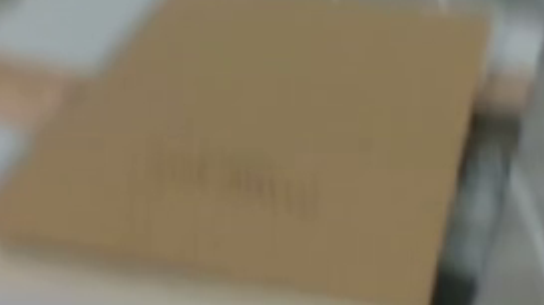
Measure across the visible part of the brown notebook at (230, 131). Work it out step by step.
Physical size ≈ 14.2 cm
Edges: (77, 99), (453, 179)
Size in pixels = √((453 − 77)² + (179 − 99)²) = 384 px
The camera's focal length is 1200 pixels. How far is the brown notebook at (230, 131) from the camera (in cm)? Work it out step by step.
Depth = focal length × physical size / size in pixels = 1200 × 14.2 / 384 = 44.4 cm
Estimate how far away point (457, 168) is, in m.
0.407
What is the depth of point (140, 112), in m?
0.442
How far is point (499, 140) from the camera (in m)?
0.443
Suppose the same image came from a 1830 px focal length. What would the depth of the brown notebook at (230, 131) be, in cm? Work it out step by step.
Depth = focal length × physical size / size in pixels = 1830 × 14.2 / 384 = 67.7 cm
